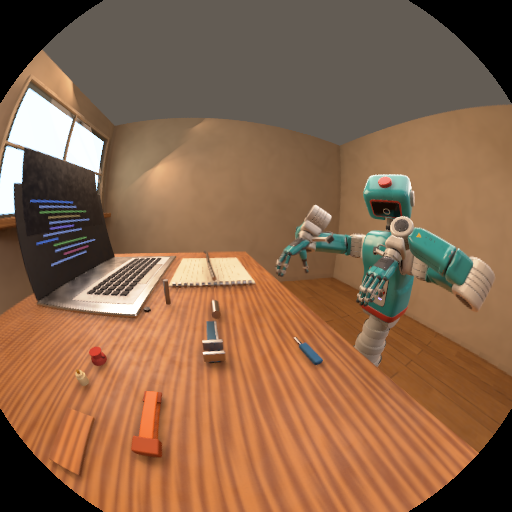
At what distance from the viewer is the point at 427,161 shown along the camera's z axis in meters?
1.270

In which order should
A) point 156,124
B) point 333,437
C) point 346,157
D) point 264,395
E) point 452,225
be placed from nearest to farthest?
point 333,437
point 264,395
point 452,225
point 156,124
point 346,157

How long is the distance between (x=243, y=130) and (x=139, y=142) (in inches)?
65.54

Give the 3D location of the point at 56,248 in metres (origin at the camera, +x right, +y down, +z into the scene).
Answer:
(-1.040, -0.039, 0.513)

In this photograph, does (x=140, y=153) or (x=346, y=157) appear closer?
(x=140, y=153)

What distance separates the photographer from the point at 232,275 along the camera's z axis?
957 millimetres

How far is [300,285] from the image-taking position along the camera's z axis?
2.930 metres

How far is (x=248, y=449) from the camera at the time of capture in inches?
6.14

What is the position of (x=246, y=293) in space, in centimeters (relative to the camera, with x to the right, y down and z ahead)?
(-4.1, 16.1, 76.0)

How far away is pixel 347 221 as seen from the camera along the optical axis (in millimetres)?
2954

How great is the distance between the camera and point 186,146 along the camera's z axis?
2.203 meters

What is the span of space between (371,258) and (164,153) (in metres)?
2.842

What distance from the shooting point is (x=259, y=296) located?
0.736m

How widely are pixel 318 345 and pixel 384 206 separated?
0.436 meters

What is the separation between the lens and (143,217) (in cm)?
226.4

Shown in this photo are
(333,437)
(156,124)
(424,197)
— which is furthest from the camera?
(156,124)

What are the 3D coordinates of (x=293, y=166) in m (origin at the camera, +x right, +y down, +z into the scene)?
(0.629, -1.501, 2.710)

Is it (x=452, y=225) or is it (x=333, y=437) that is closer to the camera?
(x=333, y=437)

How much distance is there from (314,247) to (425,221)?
2098mm

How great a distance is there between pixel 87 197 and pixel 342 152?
386.3cm

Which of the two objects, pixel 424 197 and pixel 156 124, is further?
pixel 156 124

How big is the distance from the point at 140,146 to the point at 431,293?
4.484 meters

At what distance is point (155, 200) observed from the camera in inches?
89.17
